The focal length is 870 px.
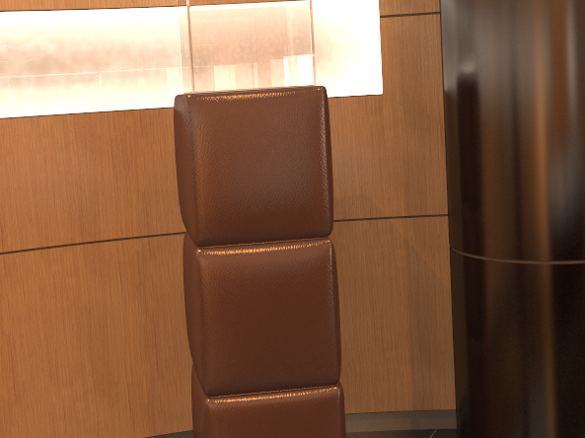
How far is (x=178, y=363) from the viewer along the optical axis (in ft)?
11.9

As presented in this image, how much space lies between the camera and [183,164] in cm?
275

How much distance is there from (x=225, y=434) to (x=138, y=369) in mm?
837

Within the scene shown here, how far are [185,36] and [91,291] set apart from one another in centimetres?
120

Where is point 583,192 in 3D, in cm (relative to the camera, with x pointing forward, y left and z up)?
(266, -85, 8)

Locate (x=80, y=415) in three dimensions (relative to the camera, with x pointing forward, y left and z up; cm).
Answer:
(350, 85, -79)

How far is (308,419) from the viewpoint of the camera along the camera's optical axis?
9.50ft

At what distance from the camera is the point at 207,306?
278 cm

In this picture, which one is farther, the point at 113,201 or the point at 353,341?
the point at 353,341

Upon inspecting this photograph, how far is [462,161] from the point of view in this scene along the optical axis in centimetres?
283

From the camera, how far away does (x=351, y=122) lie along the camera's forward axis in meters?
3.64

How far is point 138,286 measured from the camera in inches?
139

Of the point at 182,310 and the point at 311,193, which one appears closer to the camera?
the point at 311,193

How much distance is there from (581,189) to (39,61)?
6.51ft

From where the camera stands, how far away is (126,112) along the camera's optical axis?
3.43m

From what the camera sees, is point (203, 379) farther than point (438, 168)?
No

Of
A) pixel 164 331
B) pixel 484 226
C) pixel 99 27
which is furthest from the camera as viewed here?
pixel 164 331

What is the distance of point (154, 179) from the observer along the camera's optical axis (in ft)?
11.5

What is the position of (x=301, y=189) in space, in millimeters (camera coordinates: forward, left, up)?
(2787, -27, 93)

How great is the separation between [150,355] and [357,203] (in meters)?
1.06

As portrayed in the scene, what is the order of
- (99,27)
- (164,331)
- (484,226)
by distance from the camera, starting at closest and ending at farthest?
(484,226), (99,27), (164,331)

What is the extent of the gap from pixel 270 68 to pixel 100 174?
1.00 meters

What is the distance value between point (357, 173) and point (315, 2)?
73 cm
